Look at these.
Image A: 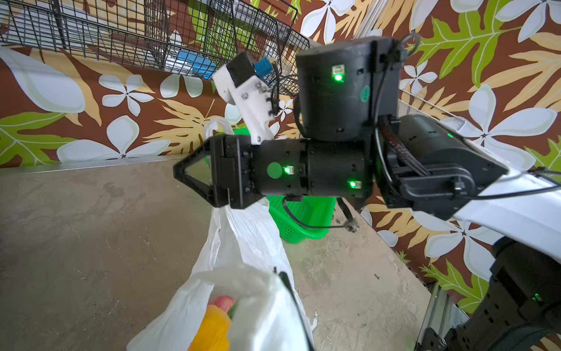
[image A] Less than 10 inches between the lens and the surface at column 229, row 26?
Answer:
Nope.
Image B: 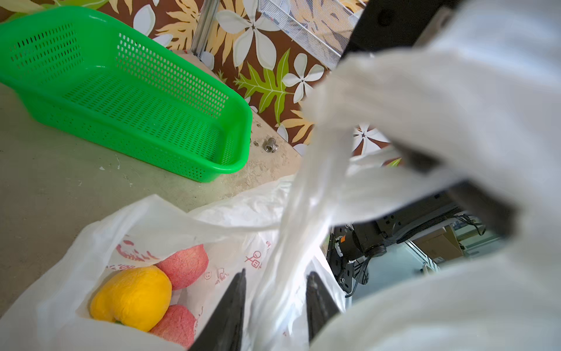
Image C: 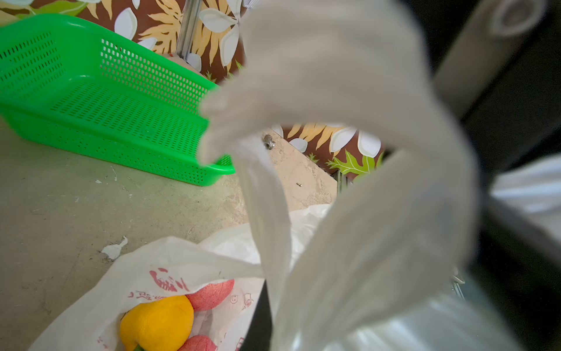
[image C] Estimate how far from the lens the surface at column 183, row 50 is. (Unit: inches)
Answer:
It's roughly 28.5 inches from the lens.
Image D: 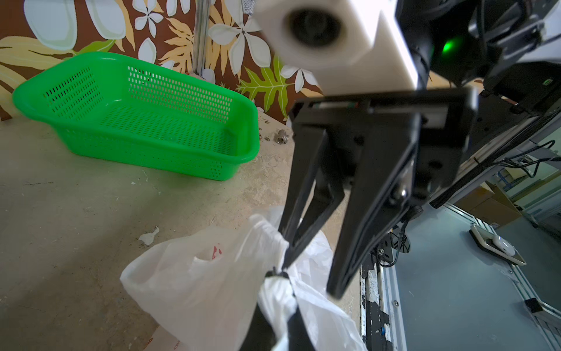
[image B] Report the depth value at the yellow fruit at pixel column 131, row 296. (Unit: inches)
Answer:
About 7.8 inches from the camera.
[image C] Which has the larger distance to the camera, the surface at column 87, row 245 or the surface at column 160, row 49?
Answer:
That would be the surface at column 160, row 49.
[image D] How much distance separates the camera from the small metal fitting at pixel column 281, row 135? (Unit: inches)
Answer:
25.2 inches.
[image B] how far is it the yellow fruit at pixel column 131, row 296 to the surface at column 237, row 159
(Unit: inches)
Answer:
Estimated: 9.8 inches.
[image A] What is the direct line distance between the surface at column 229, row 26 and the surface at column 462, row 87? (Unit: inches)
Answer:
Close to 26.1 inches.
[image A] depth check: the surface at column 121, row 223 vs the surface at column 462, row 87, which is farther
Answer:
That's the surface at column 462, row 87.
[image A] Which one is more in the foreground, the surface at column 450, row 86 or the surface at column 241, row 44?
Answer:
The surface at column 241, row 44 is nearer the lens.
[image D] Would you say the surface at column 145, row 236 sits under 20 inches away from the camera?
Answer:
Yep.
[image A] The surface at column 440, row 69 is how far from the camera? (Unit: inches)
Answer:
Roughly 23.6 inches.
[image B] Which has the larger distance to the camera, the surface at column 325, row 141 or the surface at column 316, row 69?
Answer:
The surface at column 316, row 69.
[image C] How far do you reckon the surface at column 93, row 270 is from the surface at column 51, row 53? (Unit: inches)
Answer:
Best guess: 14.3 inches.
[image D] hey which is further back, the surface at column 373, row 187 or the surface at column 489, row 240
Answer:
Farther: the surface at column 489, row 240
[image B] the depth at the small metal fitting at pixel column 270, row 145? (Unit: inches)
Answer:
That's 24.2 inches.
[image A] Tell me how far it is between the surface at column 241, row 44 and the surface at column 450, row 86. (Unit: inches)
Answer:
Approximately 24.4 inches.
